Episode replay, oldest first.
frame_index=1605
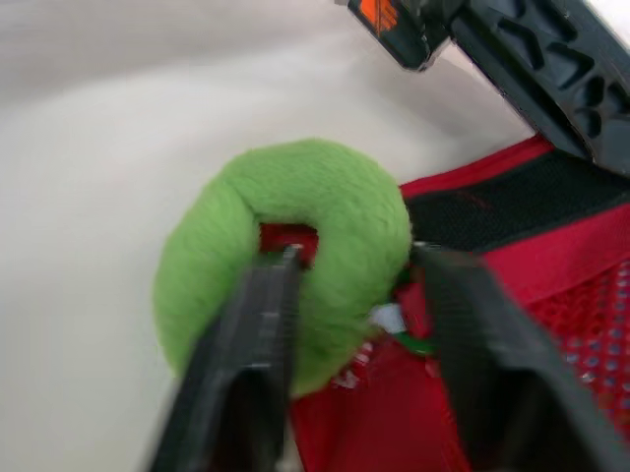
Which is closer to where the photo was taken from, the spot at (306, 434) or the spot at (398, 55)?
the spot at (306, 434)

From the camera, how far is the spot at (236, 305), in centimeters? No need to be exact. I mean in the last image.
about 7 cm

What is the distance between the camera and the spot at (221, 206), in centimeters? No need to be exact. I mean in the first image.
about 10 cm

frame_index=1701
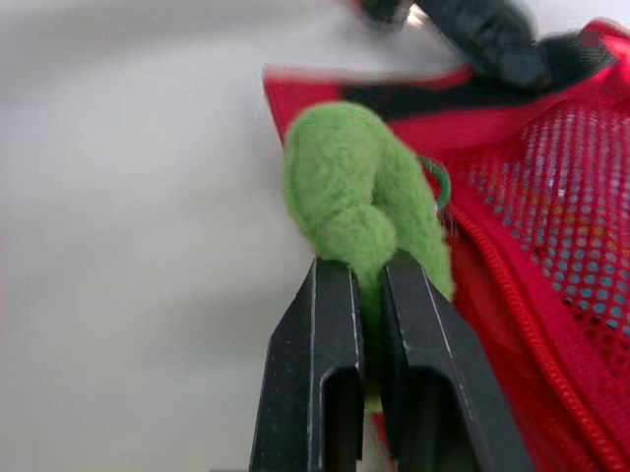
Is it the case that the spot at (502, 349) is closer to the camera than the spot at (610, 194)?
yep

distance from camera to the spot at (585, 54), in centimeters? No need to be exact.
about 16 cm

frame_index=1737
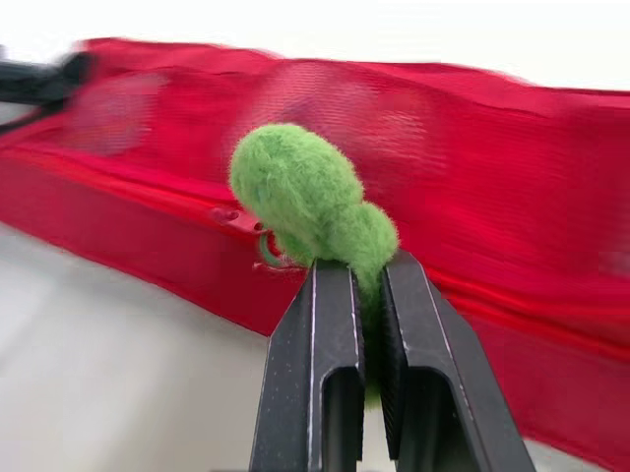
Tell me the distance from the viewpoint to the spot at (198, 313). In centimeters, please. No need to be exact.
about 16 cm

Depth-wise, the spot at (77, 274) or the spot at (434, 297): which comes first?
the spot at (434, 297)

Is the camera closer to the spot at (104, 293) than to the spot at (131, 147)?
yep

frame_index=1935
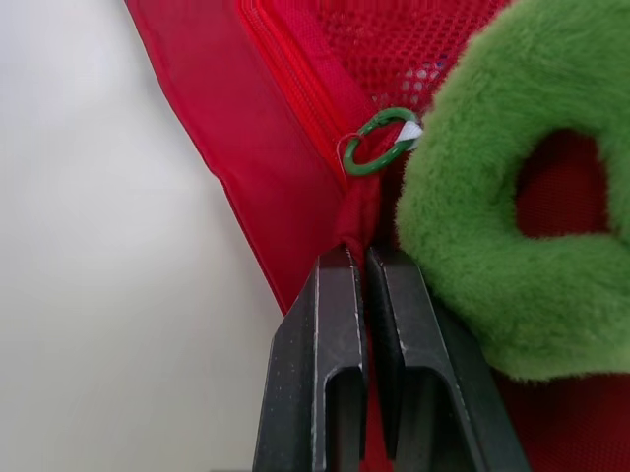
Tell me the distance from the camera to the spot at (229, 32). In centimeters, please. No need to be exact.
about 12 cm

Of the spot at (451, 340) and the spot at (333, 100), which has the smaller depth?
the spot at (451, 340)

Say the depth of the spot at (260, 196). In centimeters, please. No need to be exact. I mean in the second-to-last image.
about 9 cm

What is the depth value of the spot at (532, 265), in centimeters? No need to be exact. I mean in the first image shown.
about 10 cm

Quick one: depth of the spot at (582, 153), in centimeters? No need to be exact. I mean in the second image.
about 14 cm

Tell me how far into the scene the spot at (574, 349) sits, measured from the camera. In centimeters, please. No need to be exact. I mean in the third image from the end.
about 10 cm

